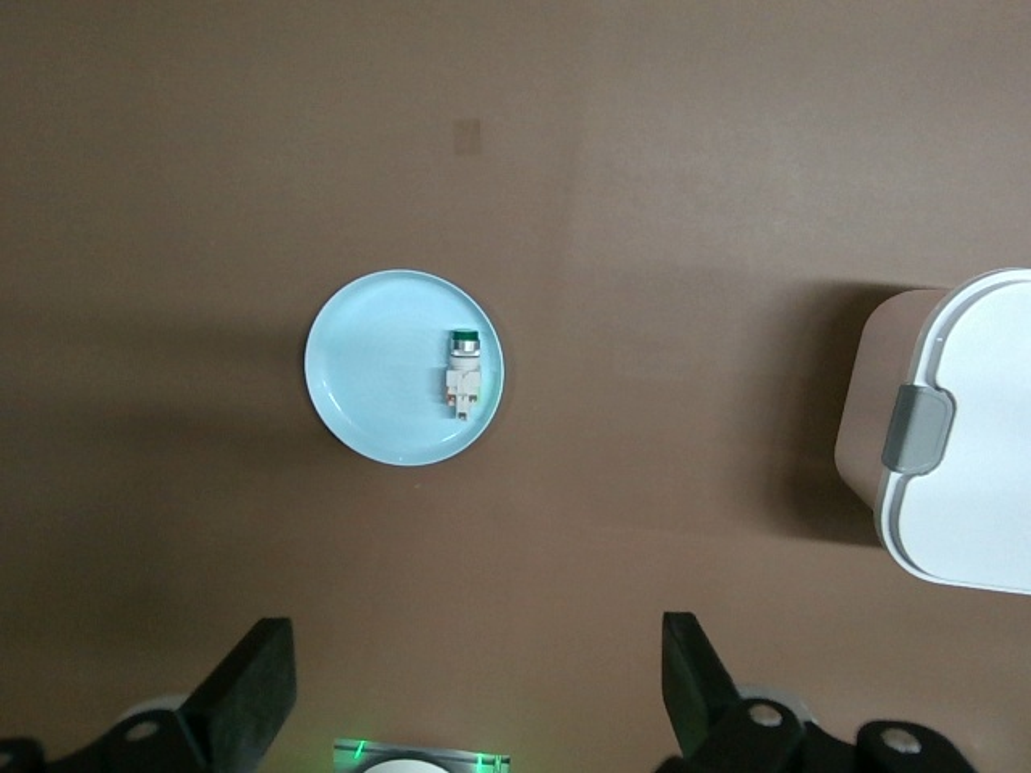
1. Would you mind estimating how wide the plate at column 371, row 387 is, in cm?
18.7 centimeters.
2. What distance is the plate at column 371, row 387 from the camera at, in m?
0.596 meters.
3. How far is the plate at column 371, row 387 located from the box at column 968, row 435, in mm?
490 millimeters.
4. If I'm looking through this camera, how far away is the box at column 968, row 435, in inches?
17.5 inches.
